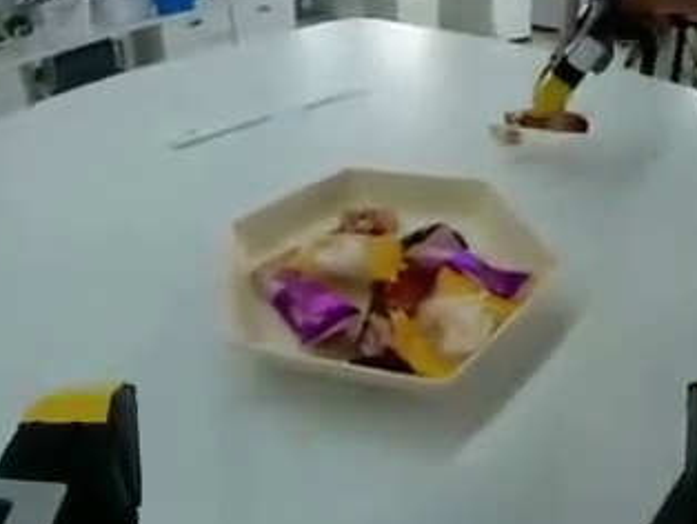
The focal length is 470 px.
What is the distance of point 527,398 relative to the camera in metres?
0.22

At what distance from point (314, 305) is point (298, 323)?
14 millimetres

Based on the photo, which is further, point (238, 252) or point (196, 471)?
point (238, 252)

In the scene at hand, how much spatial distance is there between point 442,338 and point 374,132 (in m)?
0.35

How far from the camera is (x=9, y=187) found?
1.637 feet

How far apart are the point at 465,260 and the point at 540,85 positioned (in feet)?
0.70

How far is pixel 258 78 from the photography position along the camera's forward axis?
29.99 inches

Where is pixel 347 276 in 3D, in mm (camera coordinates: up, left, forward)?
(-9, 1, 281)

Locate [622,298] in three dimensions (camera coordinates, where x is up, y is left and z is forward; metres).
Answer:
(-0.030, -0.177, 0.270)

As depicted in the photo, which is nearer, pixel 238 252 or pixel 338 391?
pixel 338 391

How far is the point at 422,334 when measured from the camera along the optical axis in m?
0.24

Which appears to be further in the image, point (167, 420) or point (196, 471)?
point (167, 420)

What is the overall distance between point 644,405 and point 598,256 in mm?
134

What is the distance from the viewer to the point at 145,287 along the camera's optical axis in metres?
0.33

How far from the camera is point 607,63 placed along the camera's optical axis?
1.110ft

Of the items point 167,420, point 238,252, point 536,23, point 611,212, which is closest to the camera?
point 167,420

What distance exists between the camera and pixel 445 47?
34.26 inches

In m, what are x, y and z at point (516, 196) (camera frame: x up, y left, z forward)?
(0.055, -0.144, 0.383)

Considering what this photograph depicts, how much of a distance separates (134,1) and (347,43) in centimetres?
178.4

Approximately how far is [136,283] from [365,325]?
18.6cm

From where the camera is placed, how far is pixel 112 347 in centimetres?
27.7

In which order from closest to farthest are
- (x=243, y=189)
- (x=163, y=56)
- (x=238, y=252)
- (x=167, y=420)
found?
1. (x=167, y=420)
2. (x=238, y=252)
3. (x=243, y=189)
4. (x=163, y=56)

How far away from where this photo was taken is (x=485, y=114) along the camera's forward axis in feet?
1.79
